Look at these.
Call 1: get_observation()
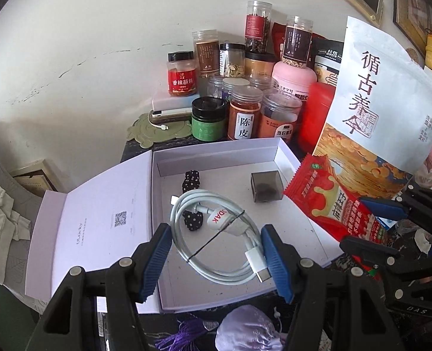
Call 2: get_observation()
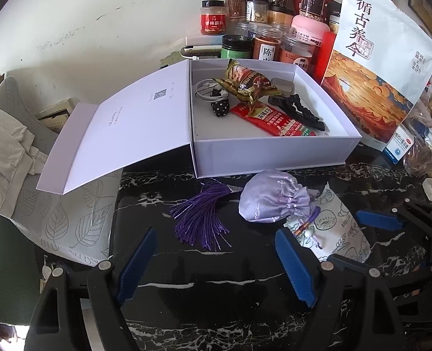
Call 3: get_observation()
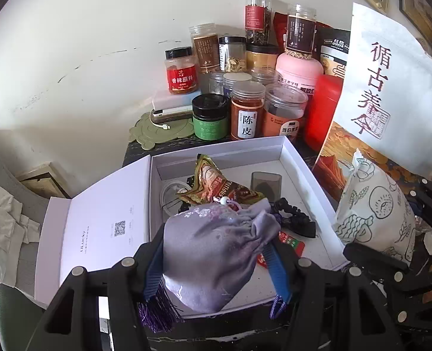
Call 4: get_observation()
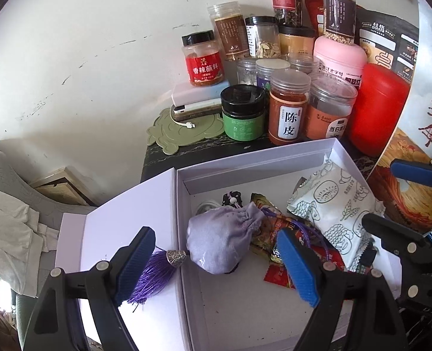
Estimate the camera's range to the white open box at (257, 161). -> about 22.9 centimeters
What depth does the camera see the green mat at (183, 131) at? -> about 35.3 centimeters
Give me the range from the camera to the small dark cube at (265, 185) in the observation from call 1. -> about 26.6 centimeters
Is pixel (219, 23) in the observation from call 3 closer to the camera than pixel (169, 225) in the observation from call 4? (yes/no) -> no
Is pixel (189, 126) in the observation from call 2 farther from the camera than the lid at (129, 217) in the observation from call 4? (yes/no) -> no
